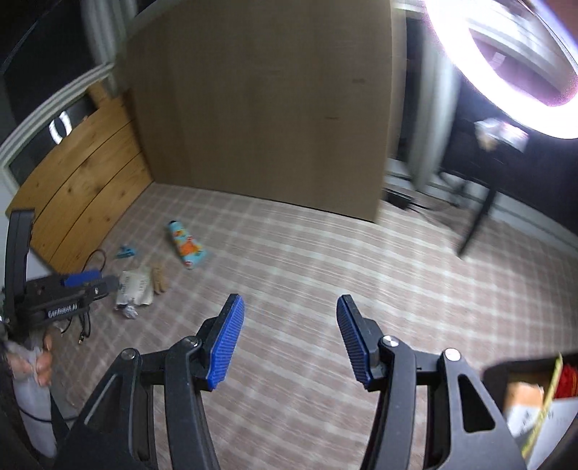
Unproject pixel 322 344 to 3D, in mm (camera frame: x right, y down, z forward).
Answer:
(38, 114, 226)

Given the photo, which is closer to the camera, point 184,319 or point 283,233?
point 184,319

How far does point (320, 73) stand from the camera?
22.5 centimetres

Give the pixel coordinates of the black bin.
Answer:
(520, 394)

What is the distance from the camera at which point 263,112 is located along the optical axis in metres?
0.296

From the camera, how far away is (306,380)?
8.05 inches

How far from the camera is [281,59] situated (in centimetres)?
22.8

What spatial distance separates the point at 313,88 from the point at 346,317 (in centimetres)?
28.2

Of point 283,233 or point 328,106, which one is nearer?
point 328,106

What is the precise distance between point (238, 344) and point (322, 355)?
9.8 cm

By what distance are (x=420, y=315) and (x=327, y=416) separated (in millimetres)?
158

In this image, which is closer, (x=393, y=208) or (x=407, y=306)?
(x=407, y=306)

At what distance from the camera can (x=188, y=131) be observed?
0.373 m

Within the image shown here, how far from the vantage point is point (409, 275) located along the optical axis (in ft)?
0.845

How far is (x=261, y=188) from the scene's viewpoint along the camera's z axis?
1.301 ft

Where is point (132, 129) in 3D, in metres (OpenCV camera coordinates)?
(-0.390, -0.283, 0.404)

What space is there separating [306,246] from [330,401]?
0.669 ft

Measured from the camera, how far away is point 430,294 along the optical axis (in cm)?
23.7
